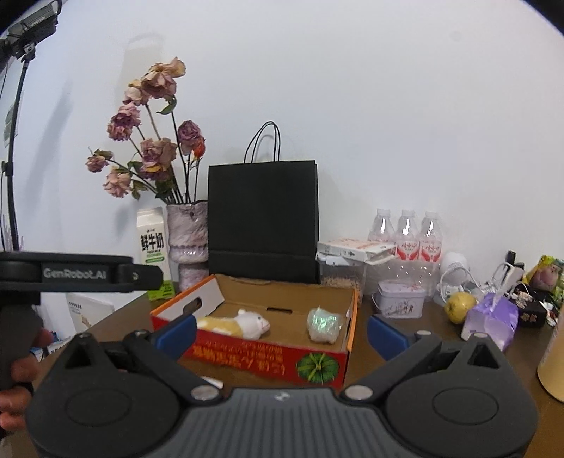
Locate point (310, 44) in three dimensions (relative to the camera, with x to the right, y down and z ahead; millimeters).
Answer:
(73, -558, 527)

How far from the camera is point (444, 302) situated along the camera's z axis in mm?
547

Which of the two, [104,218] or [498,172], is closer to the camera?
[498,172]

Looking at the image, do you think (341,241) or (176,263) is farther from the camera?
(176,263)

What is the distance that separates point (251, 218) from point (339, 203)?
222 mm

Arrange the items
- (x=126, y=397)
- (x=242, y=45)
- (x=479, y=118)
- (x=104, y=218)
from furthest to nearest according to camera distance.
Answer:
(x=104, y=218), (x=242, y=45), (x=479, y=118), (x=126, y=397)

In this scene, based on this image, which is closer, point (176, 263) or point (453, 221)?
point (453, 221)

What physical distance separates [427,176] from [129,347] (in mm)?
671

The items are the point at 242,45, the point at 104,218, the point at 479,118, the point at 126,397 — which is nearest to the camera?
the point at 126,397

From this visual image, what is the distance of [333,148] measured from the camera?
1.953ft

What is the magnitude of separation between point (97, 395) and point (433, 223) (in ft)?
2.161

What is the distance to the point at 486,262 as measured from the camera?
0.563 meters

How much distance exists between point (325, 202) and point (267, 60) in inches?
16.85

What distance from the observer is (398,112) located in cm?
53.2

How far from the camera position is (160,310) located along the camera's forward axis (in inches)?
16.53

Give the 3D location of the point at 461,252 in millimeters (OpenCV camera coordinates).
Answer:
(469, -7, 576)

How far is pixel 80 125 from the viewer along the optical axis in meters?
0.742

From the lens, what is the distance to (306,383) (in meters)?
0.337

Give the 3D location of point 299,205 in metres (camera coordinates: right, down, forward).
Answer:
(0.033, -0.100, 0.529)

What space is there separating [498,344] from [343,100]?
2.093 feet

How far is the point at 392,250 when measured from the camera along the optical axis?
1.760 feet

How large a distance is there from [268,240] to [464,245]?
51.0 cm

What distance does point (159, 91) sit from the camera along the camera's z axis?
0.360 meters
